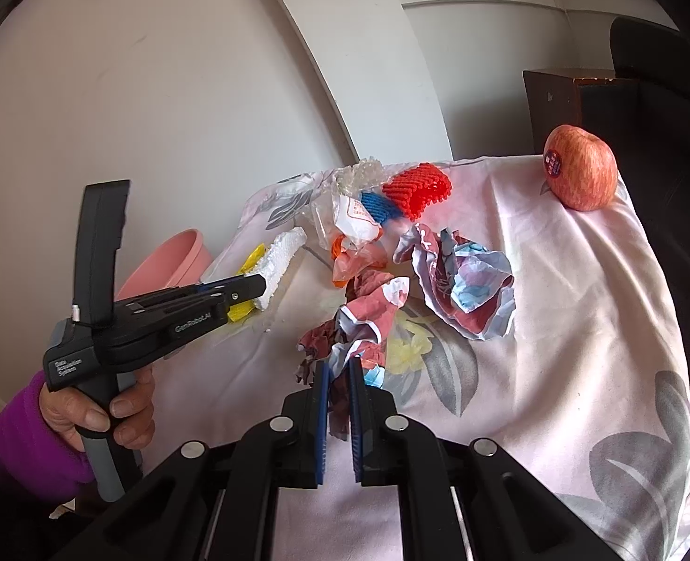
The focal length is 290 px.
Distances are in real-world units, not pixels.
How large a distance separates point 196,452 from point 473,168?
1.113 feet

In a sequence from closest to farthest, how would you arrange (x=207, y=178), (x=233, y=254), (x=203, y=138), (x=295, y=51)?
(x=233, y=254), (x=295, y=51), (x=203, y=138), (x=207, y=178)

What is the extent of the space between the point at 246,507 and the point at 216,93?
0.88 m

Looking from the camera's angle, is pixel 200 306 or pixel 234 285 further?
pixel 234 285

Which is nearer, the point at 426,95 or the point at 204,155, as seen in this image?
the point at 426,95

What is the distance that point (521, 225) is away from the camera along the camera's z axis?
219mm

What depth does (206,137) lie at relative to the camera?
690 millimetres

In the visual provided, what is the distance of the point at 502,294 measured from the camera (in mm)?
161

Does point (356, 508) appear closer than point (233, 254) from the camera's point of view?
Yes

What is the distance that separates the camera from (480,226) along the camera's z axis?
0.789 ft

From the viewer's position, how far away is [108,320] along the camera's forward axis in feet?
0.36

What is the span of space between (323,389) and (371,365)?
0.108 ft

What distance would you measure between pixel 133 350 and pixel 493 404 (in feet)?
0.62

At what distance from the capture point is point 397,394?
163mm

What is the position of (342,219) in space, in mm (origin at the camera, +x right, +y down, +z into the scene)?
(-2, -48, 227)

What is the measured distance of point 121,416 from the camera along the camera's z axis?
0.370 ft

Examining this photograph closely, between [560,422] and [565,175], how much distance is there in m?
0.20

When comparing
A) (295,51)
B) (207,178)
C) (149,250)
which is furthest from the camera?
(149,250)

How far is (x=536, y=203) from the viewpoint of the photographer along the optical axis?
22.6 centimetres

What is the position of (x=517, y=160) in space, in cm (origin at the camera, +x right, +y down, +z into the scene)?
(19.4, -13.6, 26.2)

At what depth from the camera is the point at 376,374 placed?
0.416 ft

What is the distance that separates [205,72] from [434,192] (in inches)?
29.53

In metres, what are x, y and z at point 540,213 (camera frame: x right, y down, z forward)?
(0.180, -0.064, 0.216)
